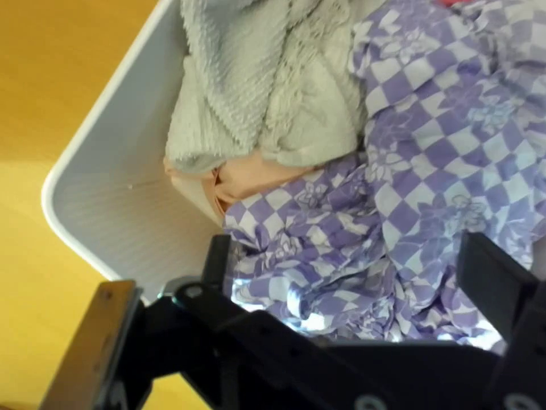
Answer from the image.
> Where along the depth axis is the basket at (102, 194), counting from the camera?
Roughly 293 millimetres
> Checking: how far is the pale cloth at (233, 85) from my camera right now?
Roughly 258 millimetres
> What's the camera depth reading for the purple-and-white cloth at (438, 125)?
Roughly 252 millimetres
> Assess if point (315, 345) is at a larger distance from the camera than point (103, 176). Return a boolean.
False
